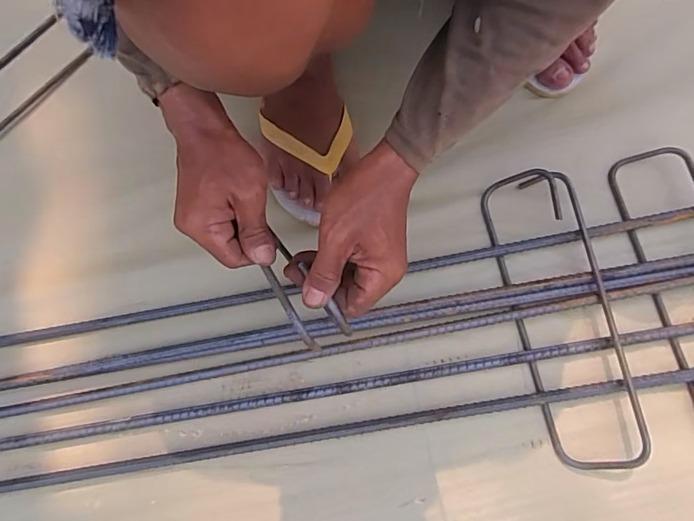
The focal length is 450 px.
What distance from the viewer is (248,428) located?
0.47m

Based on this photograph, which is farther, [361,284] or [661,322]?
[661,322]

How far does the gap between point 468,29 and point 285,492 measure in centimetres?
43.8

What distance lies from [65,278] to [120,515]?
25.4cm

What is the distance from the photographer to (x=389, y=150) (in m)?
0.32

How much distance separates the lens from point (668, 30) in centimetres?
62.0

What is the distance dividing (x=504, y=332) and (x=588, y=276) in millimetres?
104

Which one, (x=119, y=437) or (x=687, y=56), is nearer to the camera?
(x=119, y=437)

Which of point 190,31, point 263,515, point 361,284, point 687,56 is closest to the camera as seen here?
point 190,31

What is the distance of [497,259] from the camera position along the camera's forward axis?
50.6 centimetres

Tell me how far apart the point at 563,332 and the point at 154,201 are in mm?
488

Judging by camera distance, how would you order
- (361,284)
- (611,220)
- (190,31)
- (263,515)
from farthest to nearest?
(611,220), (263,515), (361,284), (190,31)

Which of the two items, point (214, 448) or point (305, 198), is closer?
point (214, 448)

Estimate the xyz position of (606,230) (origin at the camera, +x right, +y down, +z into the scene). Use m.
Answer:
(0.290, -0.033, 0.506)

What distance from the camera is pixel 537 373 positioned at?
47.6 cm

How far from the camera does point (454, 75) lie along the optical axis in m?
0.31

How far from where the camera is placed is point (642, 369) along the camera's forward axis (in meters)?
0.50

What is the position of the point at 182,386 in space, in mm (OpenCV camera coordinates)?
(-170, 130, 469)

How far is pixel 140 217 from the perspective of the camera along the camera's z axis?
0.54 metres

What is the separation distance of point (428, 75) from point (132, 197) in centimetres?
38.5

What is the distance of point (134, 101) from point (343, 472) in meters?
0.49

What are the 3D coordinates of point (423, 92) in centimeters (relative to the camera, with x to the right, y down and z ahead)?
(5.4, -11.8, 31.9)

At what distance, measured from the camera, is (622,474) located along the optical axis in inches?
17.70
